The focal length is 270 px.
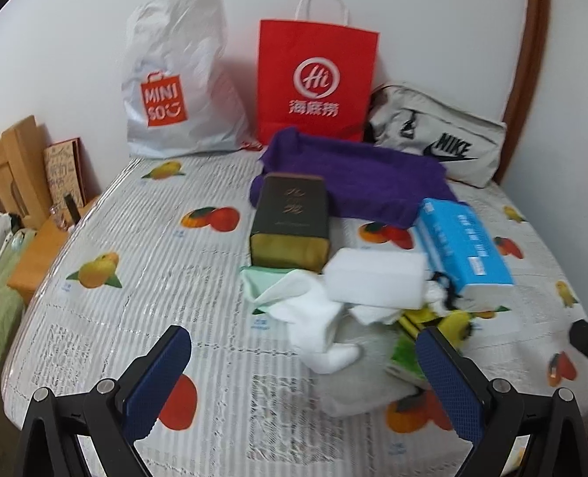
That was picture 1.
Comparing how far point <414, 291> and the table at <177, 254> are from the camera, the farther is the table at <177, 254>.
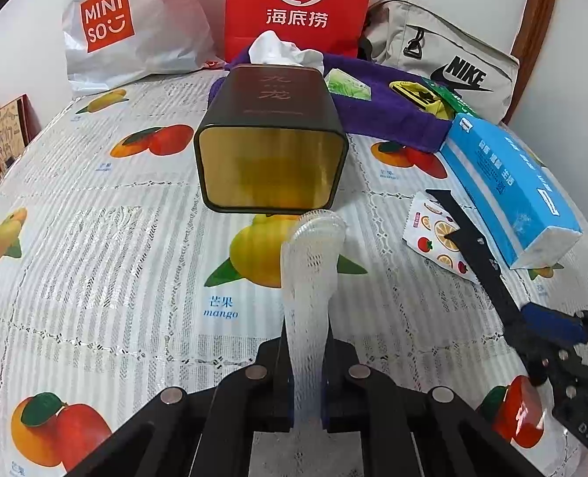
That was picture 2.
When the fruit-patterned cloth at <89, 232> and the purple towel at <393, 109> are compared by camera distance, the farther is the purple towel.
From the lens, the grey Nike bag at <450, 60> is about 33.9 centimetres away.
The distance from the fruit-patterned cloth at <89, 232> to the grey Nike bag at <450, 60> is 54.7 centimetres.
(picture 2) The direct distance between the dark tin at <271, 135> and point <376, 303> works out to 10.3 centimetres.
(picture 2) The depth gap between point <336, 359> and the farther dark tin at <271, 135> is 4.5 centimetres.
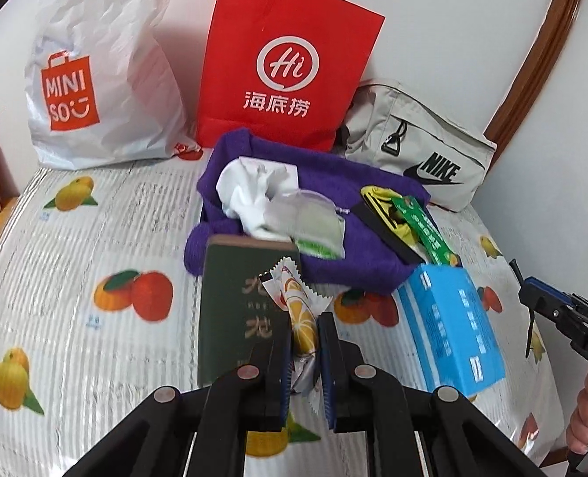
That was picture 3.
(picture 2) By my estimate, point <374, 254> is 15.9 centimetres from the camera.
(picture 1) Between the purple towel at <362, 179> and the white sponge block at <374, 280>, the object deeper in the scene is the purple towel.
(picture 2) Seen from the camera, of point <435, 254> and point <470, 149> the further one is point <470, 149>.
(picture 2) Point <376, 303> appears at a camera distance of 13.7 centimetres.
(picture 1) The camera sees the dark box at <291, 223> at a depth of 26.9 centimetres.
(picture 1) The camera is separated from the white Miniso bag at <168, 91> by 37.5 centimetres.
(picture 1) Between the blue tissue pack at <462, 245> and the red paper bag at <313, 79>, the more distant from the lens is the red paper bag.
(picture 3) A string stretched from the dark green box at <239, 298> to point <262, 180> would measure 14.3 centimetres.
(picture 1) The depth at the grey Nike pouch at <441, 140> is 48.8 centimetres.
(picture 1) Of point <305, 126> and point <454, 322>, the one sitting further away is point <305, 126>.
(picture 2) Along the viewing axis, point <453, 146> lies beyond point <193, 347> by 12.3 centimetres.
